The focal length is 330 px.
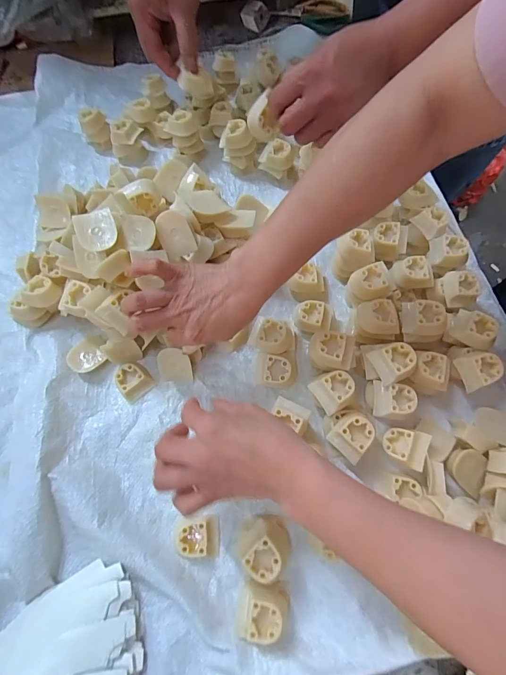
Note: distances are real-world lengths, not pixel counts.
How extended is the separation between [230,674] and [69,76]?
0.848 metres

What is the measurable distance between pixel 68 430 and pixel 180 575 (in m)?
0.192

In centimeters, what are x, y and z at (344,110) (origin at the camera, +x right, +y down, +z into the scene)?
(9.2, -22.9, 33.5)

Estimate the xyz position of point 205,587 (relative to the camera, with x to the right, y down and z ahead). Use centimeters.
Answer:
(-4.6, 24.2, 32.1)

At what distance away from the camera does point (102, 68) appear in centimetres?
59.9

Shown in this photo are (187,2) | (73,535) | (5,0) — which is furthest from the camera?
(5,0)

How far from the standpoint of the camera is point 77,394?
0.389 meters

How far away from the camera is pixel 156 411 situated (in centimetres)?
38.7

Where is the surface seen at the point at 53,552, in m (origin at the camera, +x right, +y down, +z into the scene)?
(-0.192, 0.206, 0.319)

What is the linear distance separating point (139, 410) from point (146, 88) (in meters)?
0.510

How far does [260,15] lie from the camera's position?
0.622 m

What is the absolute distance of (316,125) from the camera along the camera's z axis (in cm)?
35.3

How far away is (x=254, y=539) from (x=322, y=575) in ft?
0.278

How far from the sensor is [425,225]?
42.5 centimetres

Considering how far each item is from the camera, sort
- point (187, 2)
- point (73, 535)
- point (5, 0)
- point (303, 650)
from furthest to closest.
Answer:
point (5, 0), point (187, 2), point (73, 535), point (303, 650)

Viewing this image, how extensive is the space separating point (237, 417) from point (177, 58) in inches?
19.12

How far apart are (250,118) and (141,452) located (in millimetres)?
412

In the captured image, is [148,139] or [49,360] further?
[148,139]

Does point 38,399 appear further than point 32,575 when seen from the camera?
Yes

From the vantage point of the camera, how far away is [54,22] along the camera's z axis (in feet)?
1.887

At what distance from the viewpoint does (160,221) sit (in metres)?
0.349

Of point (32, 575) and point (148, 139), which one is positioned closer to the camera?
point (32, 575)

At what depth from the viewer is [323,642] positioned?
297mm
